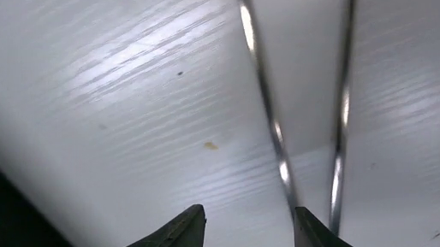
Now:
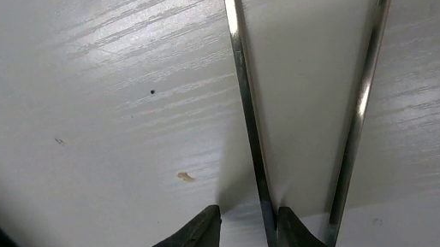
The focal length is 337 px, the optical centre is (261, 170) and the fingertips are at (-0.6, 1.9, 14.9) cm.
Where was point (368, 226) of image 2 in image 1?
[367, 170]
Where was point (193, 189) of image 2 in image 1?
[217, 156]
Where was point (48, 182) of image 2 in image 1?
[91, 164]
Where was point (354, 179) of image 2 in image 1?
[351, 130]
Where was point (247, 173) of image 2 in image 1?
[264, 137]
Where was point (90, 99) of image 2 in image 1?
[128, 86]
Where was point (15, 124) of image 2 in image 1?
[65, 115]
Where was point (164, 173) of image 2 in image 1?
[192, 143]
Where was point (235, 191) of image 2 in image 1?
[254, 153]
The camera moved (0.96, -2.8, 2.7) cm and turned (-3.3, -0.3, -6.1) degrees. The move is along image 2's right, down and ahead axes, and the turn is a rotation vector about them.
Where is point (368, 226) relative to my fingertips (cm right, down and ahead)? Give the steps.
Same point in image 1: (367, 170)
Lens distortion: small
Corrected for the turn = (367, 170) rotated by (3.3, 0.3, 6.1) degrees = (369, 162)
Parallax in y = 162 - 226 = -64 px
Pixels from centre = 162 - 170 = -8 px
Depth = (focal length * move down - pixels from centre * move ahead) / parallax = (337 * (-2.8) - (-8) * 2.7) / (-64) = (-943.6 - (-21.6)) / (-64) = -922 / (-64) = 14.4 cm
Right of the camera = (x - centre x) * depth / focal length = (368 - 261) * 14.4 / 337 = 4.6 cm
Down from the camera = (y - centre y) * depth / focal length = (226 - 170) * 14.4 / 337 = 2.4 cm
Offset = (right, down, depth) - fingertips = (4.6, 2.4, 14.4) - (-0.6, 1.9, 14.9) = (5.2, 0.5, -0.5) cm
Between the fingers? no
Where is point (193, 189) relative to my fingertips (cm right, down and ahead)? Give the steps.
Same point in image 1: (217, 156)
Lens distortion: small
Corrected for the turn = (217, 156) rotated by (3.3, 0.3, 6.1) degrees = (221, 132)
Parallax in y = 132 - 189 = -57 px
Pixels from centre = 132 - 170 = -38 px
Depth = (focal length * move down - pixels from centre * move ahead) / parallax = (337 * (-2.8) - (-38) * 2.7) / (-57) = (-943.6 - (-102.6)) / (-57) = -841 / (-57) = 14.8 cm
Right of the camera = (x - centre x) * depth / focal length = (193 - 261) * 14.8 / 337 = -3.0 cm
Down from the camera = (y - centre y) * depth / focal length = (189 - 170) * 14.8 / 337 = 0.8 cm
Offset = (right, down, depth) - fingertips = (-3.0, 0.8, 14.8) - (-0.6, 1.9, 14.9) = (-2.4, -1.1, -0.1) cm
Between the fingers? maybe
